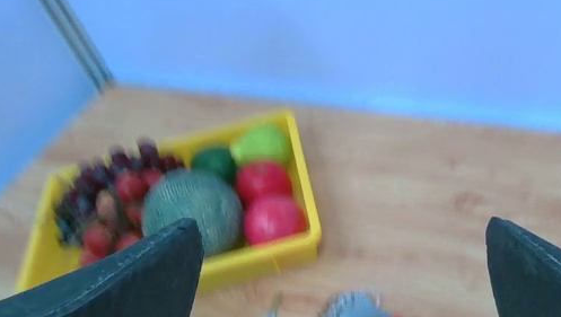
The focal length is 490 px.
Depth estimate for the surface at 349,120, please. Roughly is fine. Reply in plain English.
The z-distance from the camera to the surface at 349,120 is 78cm.
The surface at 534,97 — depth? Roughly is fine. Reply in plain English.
The range from the camera to the surface at 534,97 is 65cm.
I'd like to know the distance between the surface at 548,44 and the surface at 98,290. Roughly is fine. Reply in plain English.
Going straight from the surface at 548,44 to the surface at 98,290 covers 65cm.
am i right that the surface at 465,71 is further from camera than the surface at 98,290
Yes.
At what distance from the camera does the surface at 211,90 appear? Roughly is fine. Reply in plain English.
The range from the camera to the surface at 211,90 is 94cm.
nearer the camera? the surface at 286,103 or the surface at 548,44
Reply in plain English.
Of the two, the surface at 286,103 and the surface at 548,44, the one nearest the camera is the surface at 548,44.
